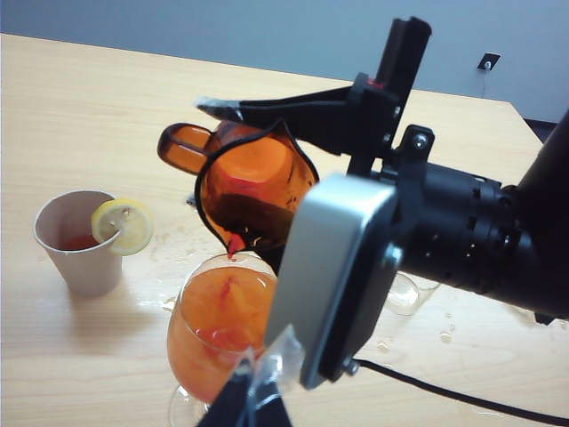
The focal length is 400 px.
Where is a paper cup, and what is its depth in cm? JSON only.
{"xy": [92, 270], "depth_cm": 37.5}
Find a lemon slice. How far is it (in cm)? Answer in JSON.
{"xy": [123, 215], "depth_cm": 36.8}
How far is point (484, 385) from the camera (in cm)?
44.8
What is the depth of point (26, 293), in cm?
40.5
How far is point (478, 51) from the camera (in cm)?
209.6
